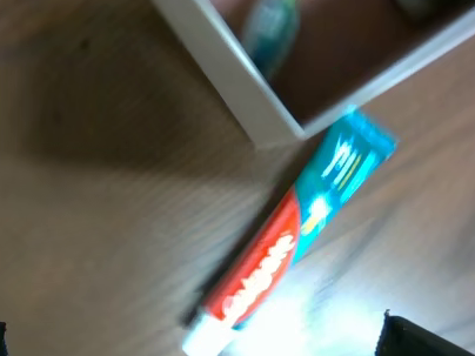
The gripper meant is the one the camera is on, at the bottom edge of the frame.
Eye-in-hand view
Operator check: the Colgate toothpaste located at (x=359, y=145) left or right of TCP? right
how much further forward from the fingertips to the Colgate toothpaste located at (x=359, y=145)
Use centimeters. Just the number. 10.7
